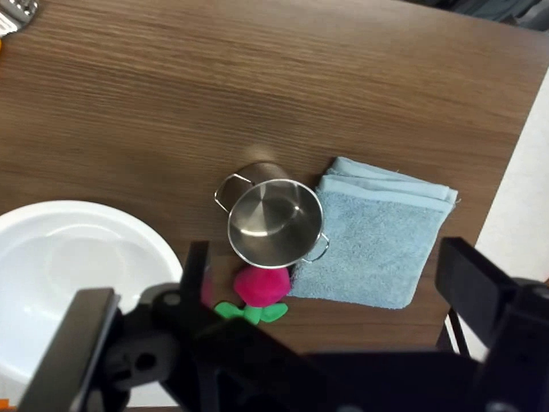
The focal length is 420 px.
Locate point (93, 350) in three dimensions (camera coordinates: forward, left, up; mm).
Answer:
(91, 40, -32)

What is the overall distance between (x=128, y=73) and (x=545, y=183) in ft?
4.988

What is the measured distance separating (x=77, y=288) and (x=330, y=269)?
0.288 meters

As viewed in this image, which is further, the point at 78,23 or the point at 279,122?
the point at 279,122

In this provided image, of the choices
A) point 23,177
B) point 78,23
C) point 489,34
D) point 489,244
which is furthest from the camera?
point 489,244

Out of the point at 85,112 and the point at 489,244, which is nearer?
the point at 85,112

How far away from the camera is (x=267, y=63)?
418 millimetres

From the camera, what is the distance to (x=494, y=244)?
5.060 feet

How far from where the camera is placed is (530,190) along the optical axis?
4.853ft

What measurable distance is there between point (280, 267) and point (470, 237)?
275mm

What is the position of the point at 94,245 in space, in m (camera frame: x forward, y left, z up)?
(0.445, 0.195, -0.043)

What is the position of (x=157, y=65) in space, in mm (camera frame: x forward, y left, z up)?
(397, 112, 134)

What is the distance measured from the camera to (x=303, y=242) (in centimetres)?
44.1

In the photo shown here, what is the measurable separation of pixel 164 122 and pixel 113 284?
19.4 centimetres

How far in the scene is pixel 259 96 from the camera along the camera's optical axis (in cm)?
42.8

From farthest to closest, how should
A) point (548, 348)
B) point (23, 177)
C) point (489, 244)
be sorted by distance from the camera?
point (489, 244), point (23, 177), point (548, 348)

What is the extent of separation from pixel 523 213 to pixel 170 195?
4.750ft

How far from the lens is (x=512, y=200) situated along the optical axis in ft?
4.848

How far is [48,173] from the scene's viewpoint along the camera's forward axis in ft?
1.353

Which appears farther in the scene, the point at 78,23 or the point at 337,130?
the point at 337,130

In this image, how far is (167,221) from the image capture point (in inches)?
17.99

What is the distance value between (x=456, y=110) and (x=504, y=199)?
1149 mm

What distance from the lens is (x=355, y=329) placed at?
0.577m
